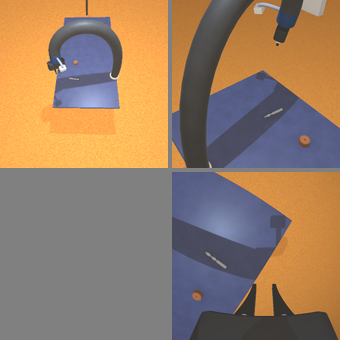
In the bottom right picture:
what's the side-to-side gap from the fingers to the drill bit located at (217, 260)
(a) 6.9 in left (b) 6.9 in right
a
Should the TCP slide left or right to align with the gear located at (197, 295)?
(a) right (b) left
b
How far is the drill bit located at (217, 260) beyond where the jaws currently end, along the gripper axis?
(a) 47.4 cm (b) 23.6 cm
b
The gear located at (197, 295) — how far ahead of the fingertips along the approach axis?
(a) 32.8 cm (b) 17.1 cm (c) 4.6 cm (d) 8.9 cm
b
